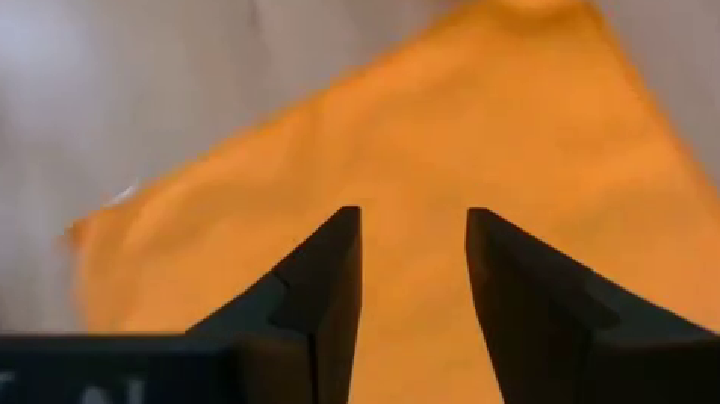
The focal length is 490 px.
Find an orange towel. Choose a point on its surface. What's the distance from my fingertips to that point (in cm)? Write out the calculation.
Where the fingertips would meet: at (426, 229), depth ≈ 10.9 cm
Orange towel: at (501, 118), depth ≈ 22.1 cm
Ahead = object depth - fingertip depth = 22.1 - 10.9 = 11.2 cm
Right of the fingertips ≈ 4.4 cm
Down from the fingertips ≈ -3.0 cm
Straight-line distance = √(ahead² + right² + down²) = √(11.2² + 4.4² + (-3.0)²) = 12.4 cm
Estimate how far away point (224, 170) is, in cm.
25.7
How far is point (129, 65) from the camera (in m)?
0.29
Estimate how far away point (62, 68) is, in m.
0.31
